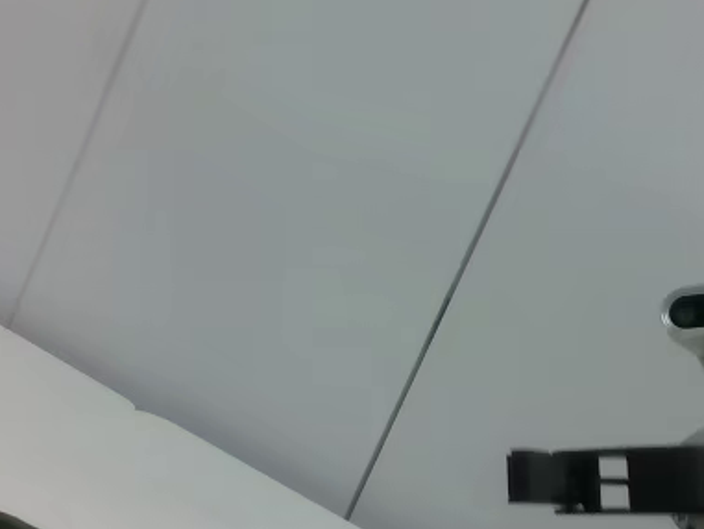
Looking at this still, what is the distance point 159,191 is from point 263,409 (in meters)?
0.216

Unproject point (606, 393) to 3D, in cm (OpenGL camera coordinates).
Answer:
(19.5, -9.9, -87.5)

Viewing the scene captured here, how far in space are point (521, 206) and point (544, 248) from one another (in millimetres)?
38

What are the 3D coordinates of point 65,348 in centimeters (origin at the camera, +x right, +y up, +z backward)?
(-26.1, -7.7, -101.3)

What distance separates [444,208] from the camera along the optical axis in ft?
3.028

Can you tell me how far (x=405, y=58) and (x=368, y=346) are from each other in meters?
0.241

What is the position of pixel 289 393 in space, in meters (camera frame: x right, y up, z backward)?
(-0.053, -0.109, -0.949)

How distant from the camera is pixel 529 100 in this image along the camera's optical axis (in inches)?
35.82

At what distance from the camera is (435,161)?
3.044 ft

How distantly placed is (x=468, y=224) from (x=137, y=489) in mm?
348

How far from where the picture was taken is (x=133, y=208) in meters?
1.004

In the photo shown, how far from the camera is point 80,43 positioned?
103.0cm

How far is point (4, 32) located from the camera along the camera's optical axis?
1.053m

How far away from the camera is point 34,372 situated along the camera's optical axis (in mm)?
909

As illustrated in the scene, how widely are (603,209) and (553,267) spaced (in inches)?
2.27

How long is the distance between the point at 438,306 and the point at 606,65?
22.8cm

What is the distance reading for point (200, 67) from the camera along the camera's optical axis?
99.4 cm

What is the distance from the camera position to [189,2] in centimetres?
100.1
